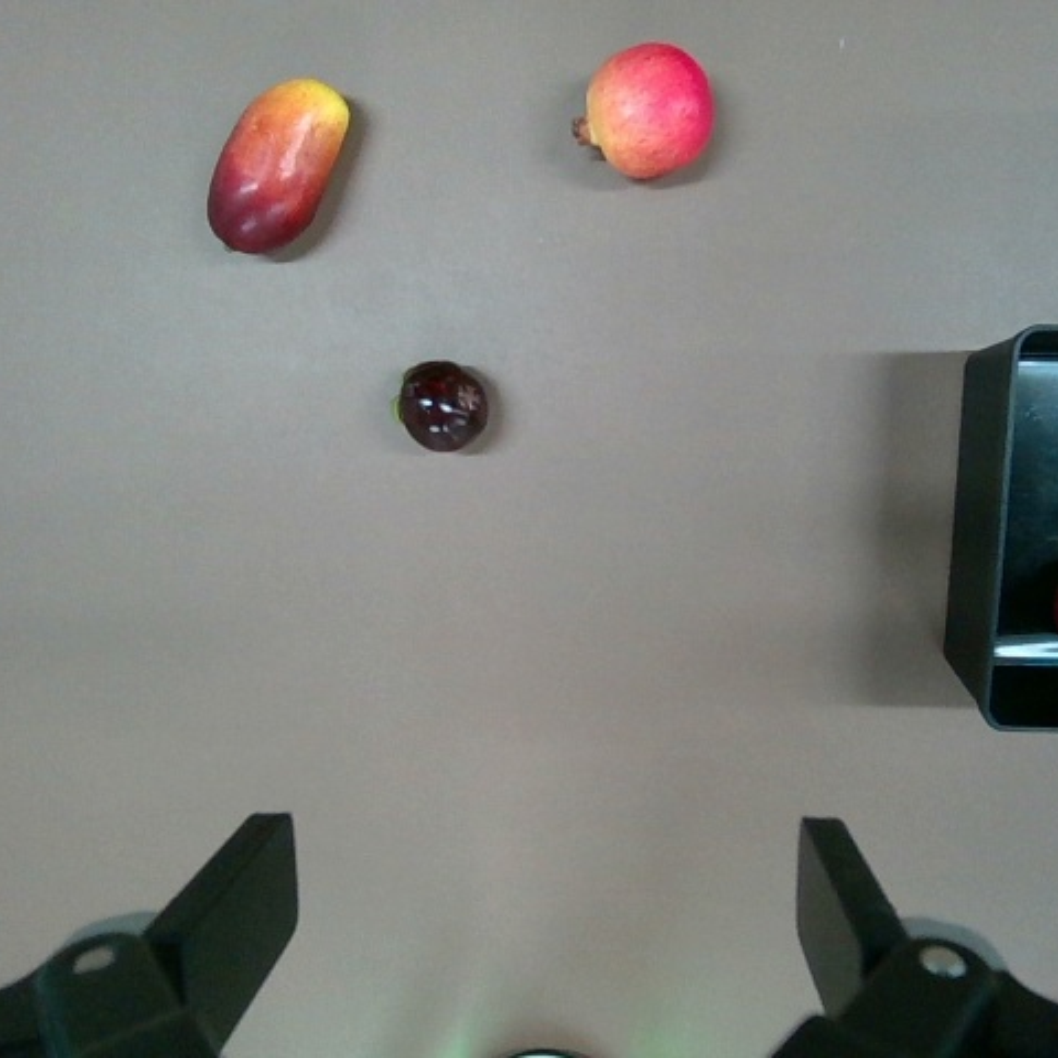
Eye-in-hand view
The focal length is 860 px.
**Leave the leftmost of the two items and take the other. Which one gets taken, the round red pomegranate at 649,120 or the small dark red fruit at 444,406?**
the round red pomegranate

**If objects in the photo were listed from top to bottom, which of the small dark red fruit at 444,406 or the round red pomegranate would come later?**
the small dark red fruit

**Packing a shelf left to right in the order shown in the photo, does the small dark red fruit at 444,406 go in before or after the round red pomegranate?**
before

